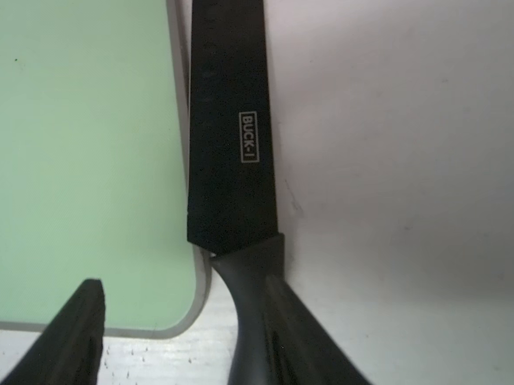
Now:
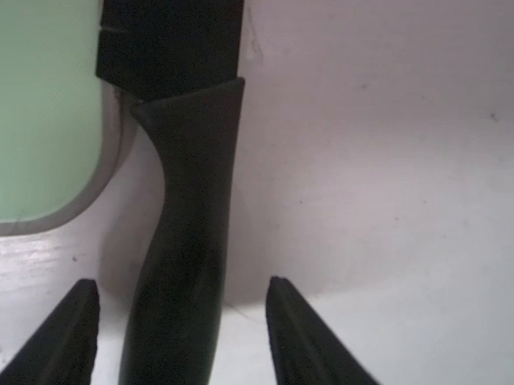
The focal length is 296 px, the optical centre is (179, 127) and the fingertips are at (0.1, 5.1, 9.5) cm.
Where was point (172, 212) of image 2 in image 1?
[243, 327]
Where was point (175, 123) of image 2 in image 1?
[238, 268]
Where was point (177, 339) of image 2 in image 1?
out of view
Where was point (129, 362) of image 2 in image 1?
out of view
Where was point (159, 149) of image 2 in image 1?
[229, 287]
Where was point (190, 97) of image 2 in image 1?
[243, 253]
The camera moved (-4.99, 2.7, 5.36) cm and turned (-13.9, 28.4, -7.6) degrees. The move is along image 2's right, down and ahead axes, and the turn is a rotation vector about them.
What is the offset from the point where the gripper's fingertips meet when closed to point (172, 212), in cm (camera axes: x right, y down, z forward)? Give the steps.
In image 1: (243, 327)
Lens distortion: small
Without the rotation = (243, 327) rotated by (13.9, -28.4, 7.6) degrees = (73, 236)
Shift in x = 73 - 172 = -99 px
Pixels from centre = 73 - 179 = -106 px
Depth = (focal length × move right - pixels from centre × move ahead) / shift = (296 × (-4.99) - (-106) × 5.36) / (-99) = (-1477.04 - (-568.16)) / (-99) = -908.88 / (-99) = 9.2 cm
Right of the camera = (x - centre x) × depth / focal length = (172 - 179) × 9.2 / 296 = -0.2 cm
Down from the camera = (y - centre y) × depth / focal length = (212 - 127) × 9.2 / 296 = 2.6 cm
From the fingertips = (right, down, depth) - fingertips = (-0.2, 2.6, 9.2) - (0.1, 5.1, 9.5) = (-0.3, -2.5, -0.3) cm
Between the fingers? no
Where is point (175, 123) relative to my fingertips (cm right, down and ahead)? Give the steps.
In image 1: (238, 268)
Lens distortion: small
Without the rotation = (238, 268) rotated by (13.9, -28.4, 7.6) degrees = (75, 187)
Shift in x = 75 - 175 = -100 px
Pixels from centre = 75 - 179 = -104 px
Depth = (focal length × move right - pixels from centre × move ahead) / shift = (296 × (-4.99) - (-104) × 5.36) / (-100) = (-1477.04 - (-557.44)) / (-100) = -919.6 / (-100) = 9.2 cm
Right of the camera = (x - centre x) × depth / focal length = (175 - 179) × 9.2 / 296 = -0.1 cm
Down from the camera = (y - centre y) × depth / focal length = (123 - 127) × 9.2 / 296 = -0.1 cm
From the fingertips = (right, down, depth) - fingertips = (-0.1, -0.1, 9.2) - (0.1, 5.1, 9.5) = (-0.2, -5.2, -0.3) cm
Between the fingers? no
